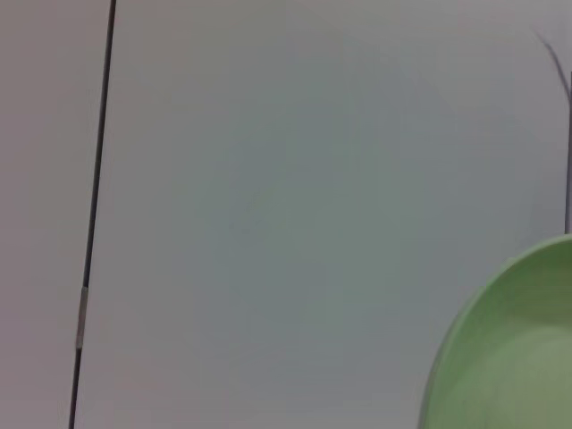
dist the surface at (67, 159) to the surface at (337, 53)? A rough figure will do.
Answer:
227 mm.
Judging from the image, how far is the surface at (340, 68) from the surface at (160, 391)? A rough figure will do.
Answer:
291 mm.
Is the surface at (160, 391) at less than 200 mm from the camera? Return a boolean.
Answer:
False
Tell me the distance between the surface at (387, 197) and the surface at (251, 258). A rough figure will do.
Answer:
124 mm.
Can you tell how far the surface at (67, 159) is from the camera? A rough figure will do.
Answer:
402 mm.
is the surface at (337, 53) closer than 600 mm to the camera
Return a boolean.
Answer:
True
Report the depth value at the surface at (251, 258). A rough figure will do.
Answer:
427 mm.
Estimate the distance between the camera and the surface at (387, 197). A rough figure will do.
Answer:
453 mm.
